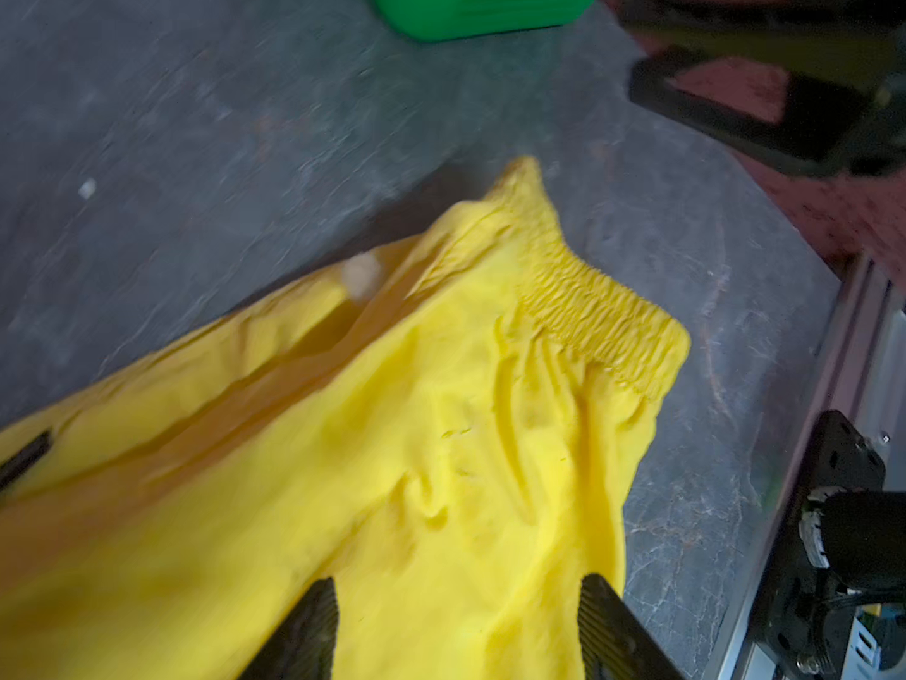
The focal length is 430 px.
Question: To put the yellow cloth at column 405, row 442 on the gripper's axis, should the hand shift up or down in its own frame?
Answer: down

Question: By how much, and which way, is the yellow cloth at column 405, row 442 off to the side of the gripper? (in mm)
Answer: 22 millimeters to the left

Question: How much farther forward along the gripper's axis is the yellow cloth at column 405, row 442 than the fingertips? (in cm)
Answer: 9.9 centimeters

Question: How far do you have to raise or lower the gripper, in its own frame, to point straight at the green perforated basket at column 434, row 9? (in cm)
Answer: 15.4 centimeters up

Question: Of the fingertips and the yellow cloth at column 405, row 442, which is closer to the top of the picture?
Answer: the yellow cloth at column 405, row 442

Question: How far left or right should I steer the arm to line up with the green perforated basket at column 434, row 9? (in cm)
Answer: 1.1 centimeters to the left

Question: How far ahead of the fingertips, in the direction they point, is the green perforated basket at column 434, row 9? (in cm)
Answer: 29.3 centimeters

